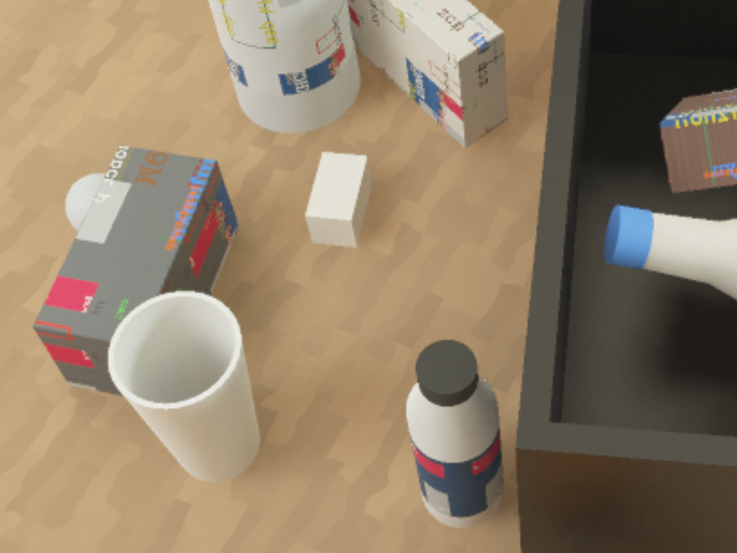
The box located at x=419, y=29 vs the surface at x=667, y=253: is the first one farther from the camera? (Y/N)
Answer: Y
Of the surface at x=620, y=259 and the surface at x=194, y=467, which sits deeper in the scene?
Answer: surface at x=194, y=467
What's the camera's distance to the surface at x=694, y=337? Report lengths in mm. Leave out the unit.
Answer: 796
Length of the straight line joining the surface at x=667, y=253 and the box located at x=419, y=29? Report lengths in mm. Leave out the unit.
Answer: 261
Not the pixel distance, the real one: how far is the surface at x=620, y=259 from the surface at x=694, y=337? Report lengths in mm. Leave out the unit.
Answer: 155
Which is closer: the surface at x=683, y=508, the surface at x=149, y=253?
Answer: surface at x=683, y=508
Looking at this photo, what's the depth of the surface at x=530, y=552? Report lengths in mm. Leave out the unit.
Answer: 688
